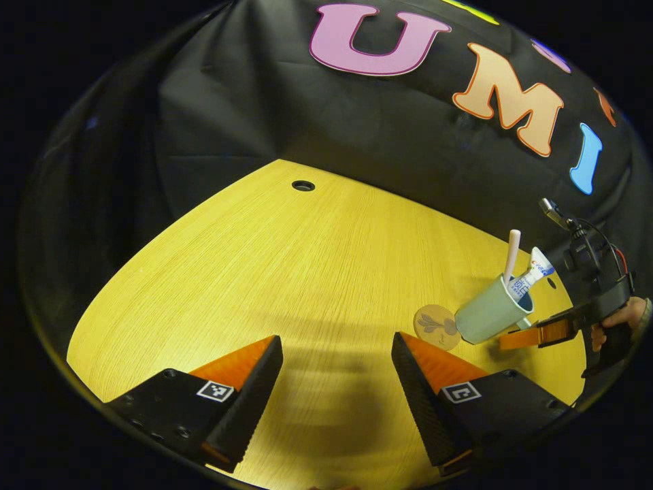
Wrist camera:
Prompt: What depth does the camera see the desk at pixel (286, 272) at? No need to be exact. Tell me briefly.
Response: 28 cm or so.

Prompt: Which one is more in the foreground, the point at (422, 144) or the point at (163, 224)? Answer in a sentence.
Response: The point at (422, 144) is closest.

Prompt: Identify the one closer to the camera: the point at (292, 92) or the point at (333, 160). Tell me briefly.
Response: The point at (292, 92), I think.

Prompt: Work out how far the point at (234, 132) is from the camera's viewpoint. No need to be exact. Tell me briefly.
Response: Estimated at 47 cm.

